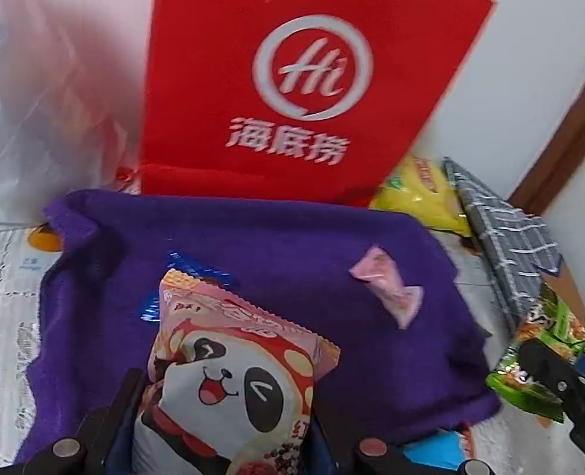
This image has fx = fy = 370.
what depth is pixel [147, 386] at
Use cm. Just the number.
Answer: 9.2
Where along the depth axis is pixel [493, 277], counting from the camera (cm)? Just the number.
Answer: 42.7
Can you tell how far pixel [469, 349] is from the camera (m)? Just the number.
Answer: 0.292
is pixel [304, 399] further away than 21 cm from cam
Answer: no
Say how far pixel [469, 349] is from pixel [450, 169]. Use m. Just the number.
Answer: 0.315
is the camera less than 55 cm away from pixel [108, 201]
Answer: yes
